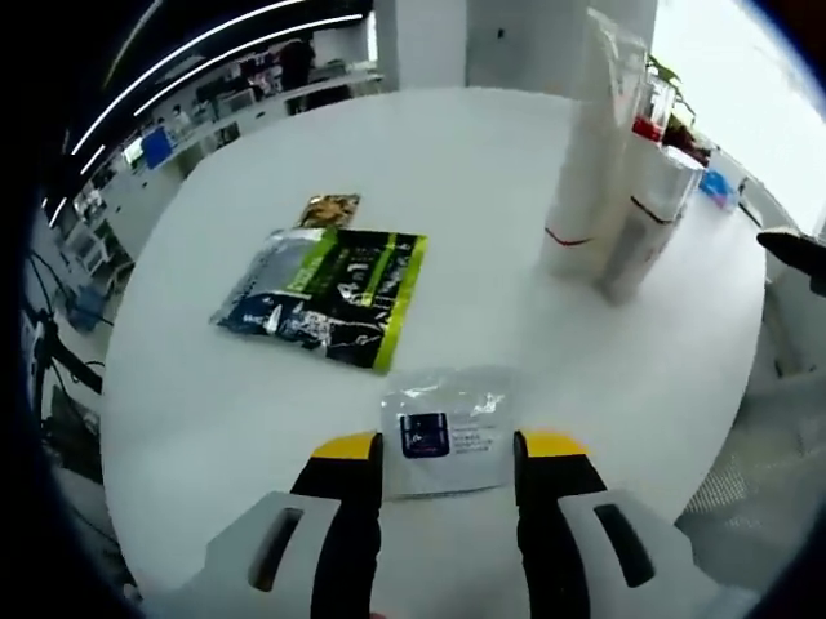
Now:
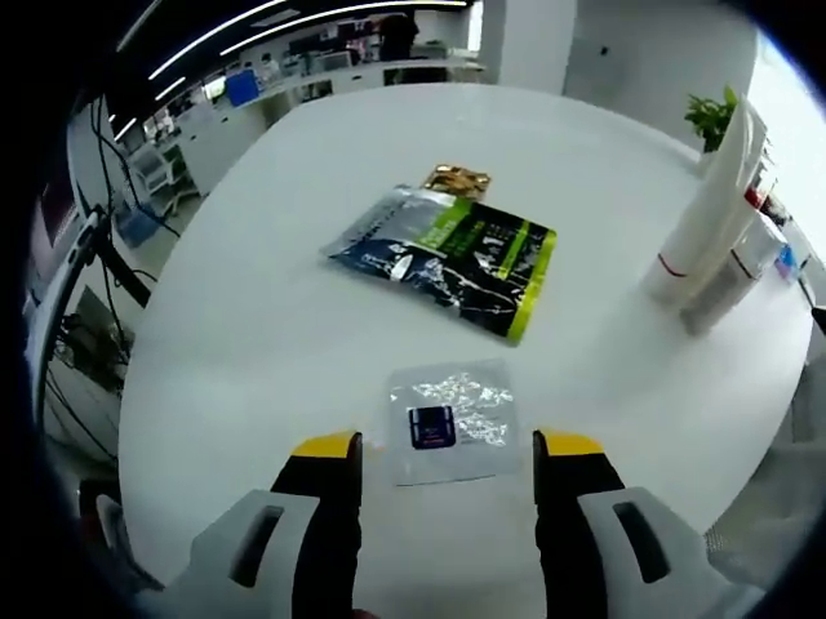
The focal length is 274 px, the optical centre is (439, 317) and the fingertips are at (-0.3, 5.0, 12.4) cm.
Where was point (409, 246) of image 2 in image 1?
[279, 295]
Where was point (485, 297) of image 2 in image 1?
[350, 330]
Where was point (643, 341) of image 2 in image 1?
[555, 321]
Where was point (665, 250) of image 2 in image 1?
[550, 222]
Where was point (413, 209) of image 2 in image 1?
[283, 254]
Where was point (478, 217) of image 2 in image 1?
[343, 245]
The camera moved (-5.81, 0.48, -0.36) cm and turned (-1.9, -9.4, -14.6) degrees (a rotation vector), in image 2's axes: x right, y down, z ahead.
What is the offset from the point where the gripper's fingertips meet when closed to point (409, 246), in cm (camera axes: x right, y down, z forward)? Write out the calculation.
In image 1: (279, 295)
Lens distortion: too large to triangulate
Depth by eye ≈ 19.8 cm
Right of the camera ≈ -2.2 cm
Down from the camera ≈ -5.3 cm
From the fingertips = (right, down, depth) − fingertips = (-2.2, -5.3, 19.8) − (-0.3, 5.0, 12.4) = (-1.9, -10.3, 7.4) cm
Would closing now pinch that exact spot? no
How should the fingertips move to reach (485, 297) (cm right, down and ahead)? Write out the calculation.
In image 1: (350, 330)
Lens distortion: small
With the camera's turn undone = (350, 330) rotated by (1.9, 9.4, 14.6) degrees = (398, 304)
Parallax in x = 398 − 485 = -87 px
Pixels from centre = 398 − 439 = -41 px
Depth = (focal length × move right − pixels from centre × move ahead) / parallax = (274 × (-5.81) − (-41) × (-0.36)) / (-87) = (-1591.94 − 14.76) / (-87) = -1606.7 / (-87) = 18.5 cm
Right of the camera = (x − centre x) × depth / focal length = (485 − 439) × 18.5 / 274 = 3.1 cm
Down from the camera = (y − centre y) × depth / focal length = (297 − 317) × 18.5 / 274 = -1.4 cm
From the fingertips = (right, down, depth) − fingertips = (3.1, -1.4, 18.5) − (-0.3, 5.0, 12.4) = (3.4, -6.4, 6.1) cm
Would closing now pinch that exact spot? no
